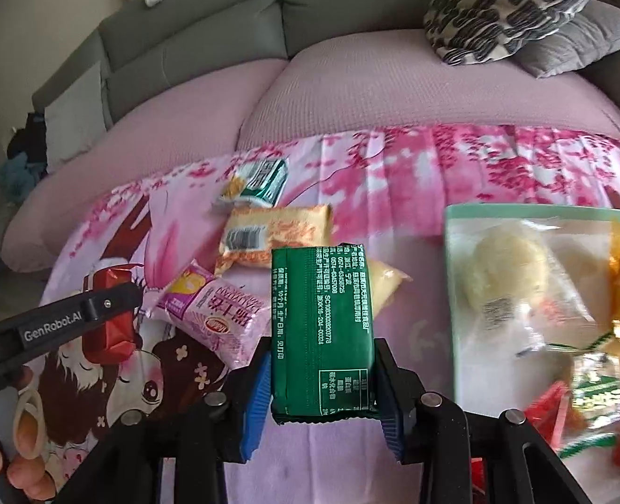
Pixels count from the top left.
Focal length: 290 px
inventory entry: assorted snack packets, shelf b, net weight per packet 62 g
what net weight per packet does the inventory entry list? 62 g per packet
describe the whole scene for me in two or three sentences a gripper holds up a green packet with white printing above a pink and white cloth decorated with flowers and cartoon figures. other colourful packets lie on the cloth, and a tray with more wrapped items is on the right. behind it all there's a pink and grey sofa with cushions.
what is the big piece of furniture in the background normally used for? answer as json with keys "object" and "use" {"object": "sofa", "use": "sitting and relaxing on"}
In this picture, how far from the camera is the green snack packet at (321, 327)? Approximately 4.2 inches
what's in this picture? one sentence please a black gripper is holding a green packet over a pink floral cloth with several other wrapped packets on it.
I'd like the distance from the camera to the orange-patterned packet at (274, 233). Approximately 8.4 inches
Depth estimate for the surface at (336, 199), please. Approximately 10.3 inches
